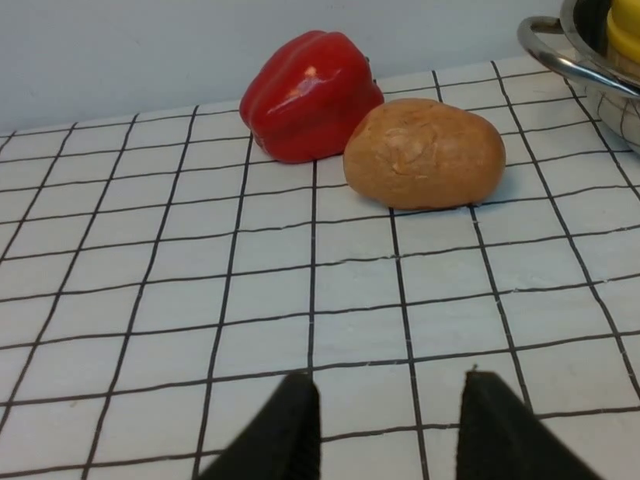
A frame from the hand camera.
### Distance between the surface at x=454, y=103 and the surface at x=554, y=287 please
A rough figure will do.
204 millimetres.

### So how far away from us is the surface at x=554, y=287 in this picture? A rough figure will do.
336 millimetres.

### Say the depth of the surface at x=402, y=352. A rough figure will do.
318 millimetres.

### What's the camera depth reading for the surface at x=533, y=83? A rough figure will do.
505 millimetres.

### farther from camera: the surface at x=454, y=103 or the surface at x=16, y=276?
The surface at x=454, y=103.

